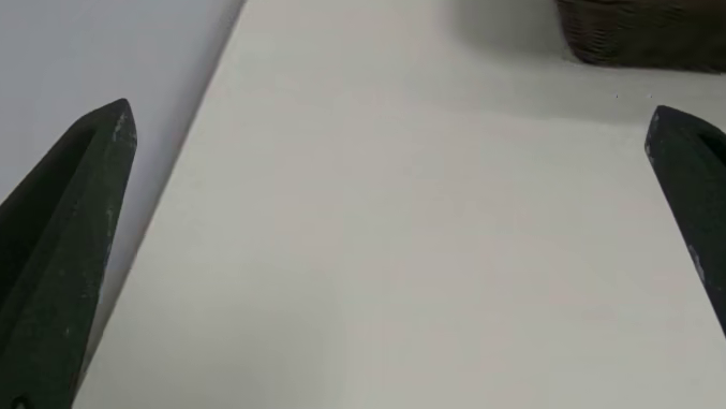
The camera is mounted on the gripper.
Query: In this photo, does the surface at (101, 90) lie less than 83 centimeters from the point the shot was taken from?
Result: Yes
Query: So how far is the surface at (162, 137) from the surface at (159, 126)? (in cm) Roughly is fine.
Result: 1
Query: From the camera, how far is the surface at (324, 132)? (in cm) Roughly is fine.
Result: 47
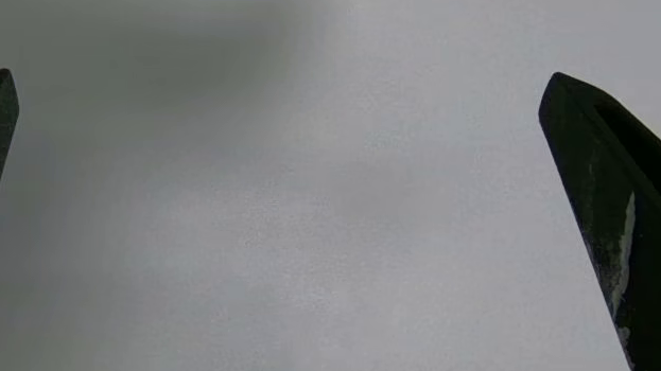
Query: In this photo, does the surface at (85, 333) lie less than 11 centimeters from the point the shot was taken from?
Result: No
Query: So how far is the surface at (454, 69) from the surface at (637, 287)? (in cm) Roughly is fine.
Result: 15
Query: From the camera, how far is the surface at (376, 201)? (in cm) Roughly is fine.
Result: 24
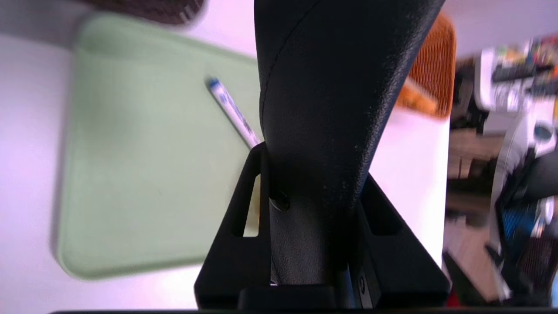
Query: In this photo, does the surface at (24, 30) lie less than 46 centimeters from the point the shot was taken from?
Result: Yes
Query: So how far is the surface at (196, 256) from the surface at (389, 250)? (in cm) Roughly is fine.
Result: 32
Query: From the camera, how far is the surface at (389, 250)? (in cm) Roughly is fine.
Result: 7
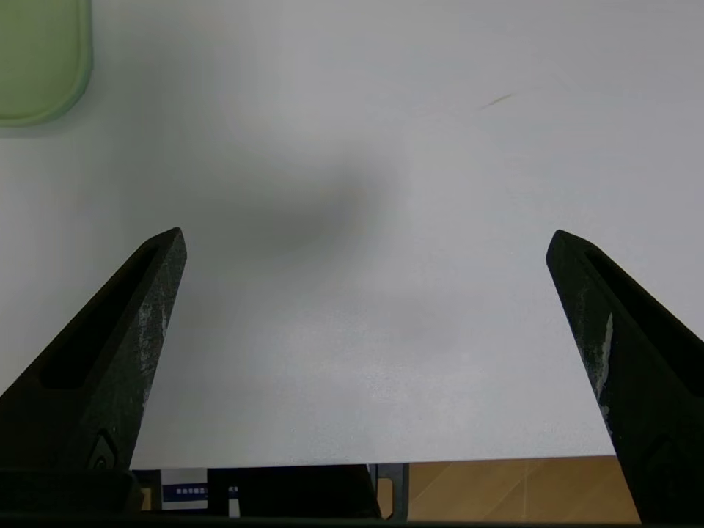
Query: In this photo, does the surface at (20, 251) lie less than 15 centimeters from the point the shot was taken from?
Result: No
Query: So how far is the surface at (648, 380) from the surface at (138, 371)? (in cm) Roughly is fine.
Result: 9
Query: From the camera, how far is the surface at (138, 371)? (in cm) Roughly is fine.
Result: 9
